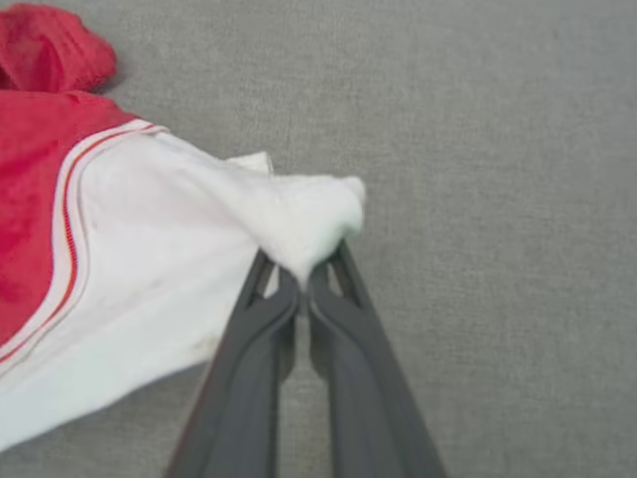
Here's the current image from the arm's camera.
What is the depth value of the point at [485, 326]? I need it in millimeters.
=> 234 millimeters
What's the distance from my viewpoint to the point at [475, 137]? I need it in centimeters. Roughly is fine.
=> 27 centimeters
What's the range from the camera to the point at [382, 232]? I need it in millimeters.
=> 245 millimeters
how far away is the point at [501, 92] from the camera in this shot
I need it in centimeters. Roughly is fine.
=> 28 centimeters
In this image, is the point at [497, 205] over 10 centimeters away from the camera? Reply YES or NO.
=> YES
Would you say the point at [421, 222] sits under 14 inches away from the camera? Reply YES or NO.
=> YES
